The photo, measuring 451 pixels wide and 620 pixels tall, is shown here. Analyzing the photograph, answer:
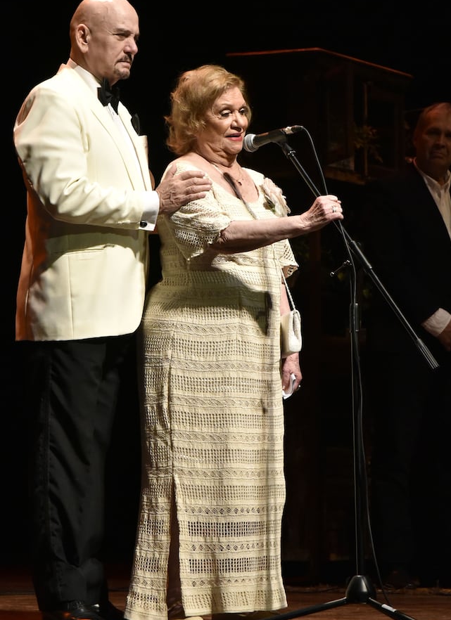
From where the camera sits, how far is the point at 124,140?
7.21 m

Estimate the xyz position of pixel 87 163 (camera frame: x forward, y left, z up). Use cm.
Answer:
(696, 38, 40)

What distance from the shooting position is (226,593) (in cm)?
689

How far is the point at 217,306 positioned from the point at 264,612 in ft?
2.88

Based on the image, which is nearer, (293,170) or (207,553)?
(207,553)

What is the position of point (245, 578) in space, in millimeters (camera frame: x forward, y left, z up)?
(6961, -56, -739)

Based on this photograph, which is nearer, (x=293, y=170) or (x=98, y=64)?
(x=98, y=64)

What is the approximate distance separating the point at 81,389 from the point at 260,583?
2.54 ft

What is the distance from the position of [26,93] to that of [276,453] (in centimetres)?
445

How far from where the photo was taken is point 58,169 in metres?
6.70

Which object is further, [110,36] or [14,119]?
[14,119]

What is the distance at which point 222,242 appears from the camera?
6979 mm

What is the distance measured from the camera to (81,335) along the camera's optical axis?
22.2 ft

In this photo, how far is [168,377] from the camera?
7077mm

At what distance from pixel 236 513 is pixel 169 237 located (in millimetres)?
832

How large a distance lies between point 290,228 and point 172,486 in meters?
0.80

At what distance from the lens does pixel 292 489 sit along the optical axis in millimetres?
10093

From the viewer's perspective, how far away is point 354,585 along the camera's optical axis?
636 centimetres

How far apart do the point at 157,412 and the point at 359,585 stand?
3.31 ft

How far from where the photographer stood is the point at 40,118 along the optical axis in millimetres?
6810

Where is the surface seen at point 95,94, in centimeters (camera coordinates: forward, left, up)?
(710, 37, 61)
